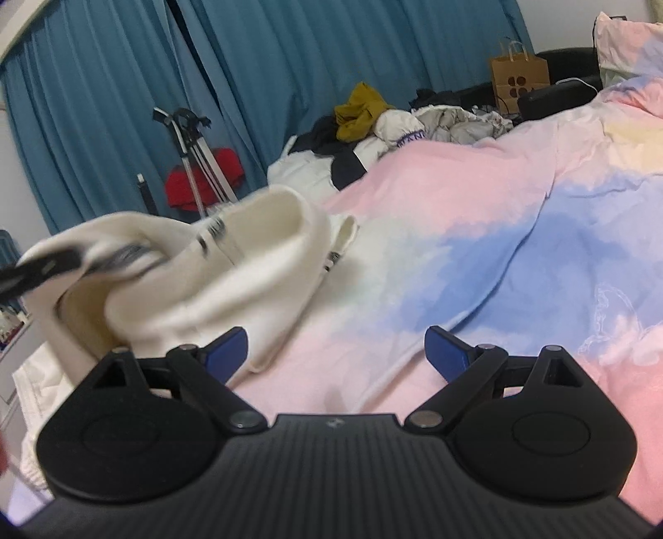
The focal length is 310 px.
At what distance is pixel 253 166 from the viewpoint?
145.4 cm

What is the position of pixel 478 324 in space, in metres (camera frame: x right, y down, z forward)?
(0.114, 0.052, 0.230)

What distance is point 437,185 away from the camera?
40.5 cm

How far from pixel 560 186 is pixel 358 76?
1301 mm

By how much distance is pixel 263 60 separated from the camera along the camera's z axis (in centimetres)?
122.7

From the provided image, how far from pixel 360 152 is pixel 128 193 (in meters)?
1.325

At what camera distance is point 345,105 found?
114.3 centimetres

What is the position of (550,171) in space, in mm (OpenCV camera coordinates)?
(294, -124, 343)

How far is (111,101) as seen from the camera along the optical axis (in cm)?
117.8

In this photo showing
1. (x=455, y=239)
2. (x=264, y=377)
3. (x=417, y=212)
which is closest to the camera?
(x=264, y=377)

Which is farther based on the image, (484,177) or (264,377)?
(484,177)

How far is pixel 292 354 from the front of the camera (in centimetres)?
27.1

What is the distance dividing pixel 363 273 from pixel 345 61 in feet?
4.473

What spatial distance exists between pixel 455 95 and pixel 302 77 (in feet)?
2.434

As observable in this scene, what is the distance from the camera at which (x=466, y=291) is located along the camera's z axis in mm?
259

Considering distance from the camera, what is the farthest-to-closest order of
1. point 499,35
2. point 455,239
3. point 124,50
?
point 499,35 → point 124,50 → point 455,239

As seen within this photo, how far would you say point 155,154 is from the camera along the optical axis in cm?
135.5

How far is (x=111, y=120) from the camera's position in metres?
1.224

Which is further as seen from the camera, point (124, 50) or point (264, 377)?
point (124, 50)

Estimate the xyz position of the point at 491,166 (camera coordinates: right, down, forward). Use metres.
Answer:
(0.220, -0.137, 0.395)

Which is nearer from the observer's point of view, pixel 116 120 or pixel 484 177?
pixel 484 177

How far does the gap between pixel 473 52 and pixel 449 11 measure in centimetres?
27.1

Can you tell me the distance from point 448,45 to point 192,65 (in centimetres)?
132.3
